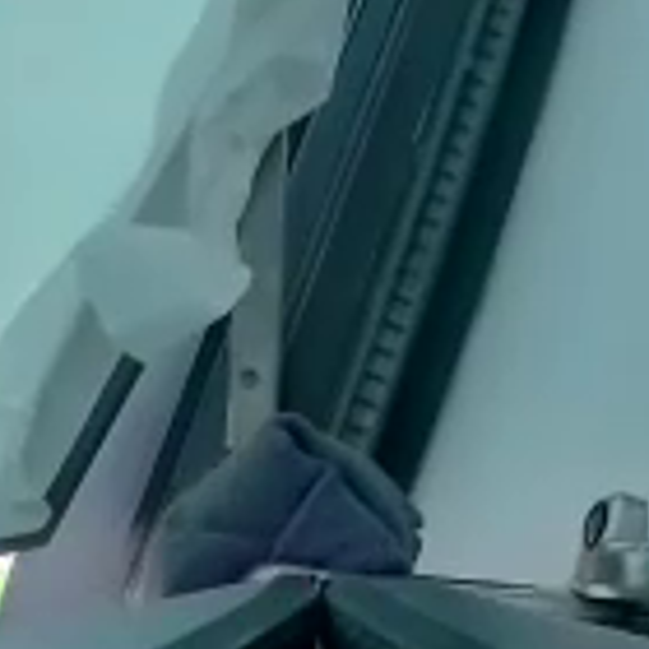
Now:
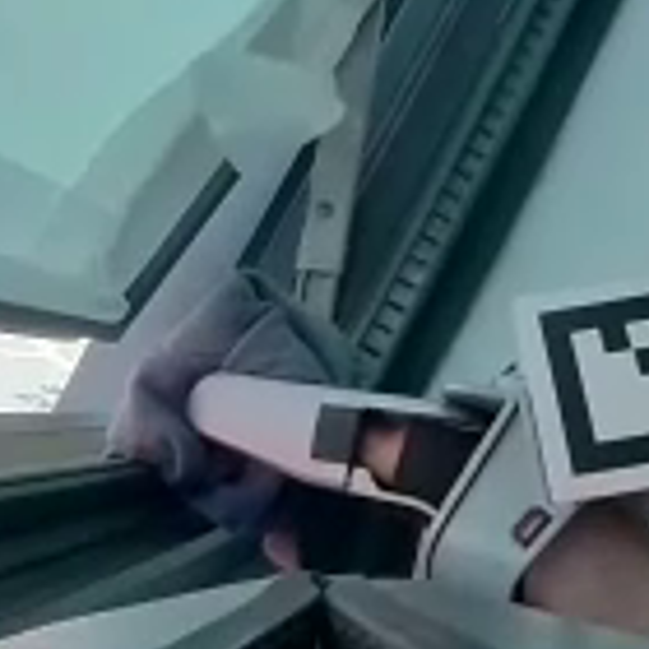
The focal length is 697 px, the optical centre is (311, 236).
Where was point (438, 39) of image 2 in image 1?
[349, 167]
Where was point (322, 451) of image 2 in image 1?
out of view
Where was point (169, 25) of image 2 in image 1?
[43, 212]
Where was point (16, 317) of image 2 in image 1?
out of view
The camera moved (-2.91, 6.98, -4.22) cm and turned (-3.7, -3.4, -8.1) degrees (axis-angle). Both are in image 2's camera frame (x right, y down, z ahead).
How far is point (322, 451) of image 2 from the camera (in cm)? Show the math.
In image 1: out of view, so can't triangulate
Depth by eye ≈ 21.8 cm
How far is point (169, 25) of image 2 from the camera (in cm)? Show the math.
In image 1: (43, 212)
Lens distortion: too large to triangulate
Depth by eye ≈ 38.9 cm
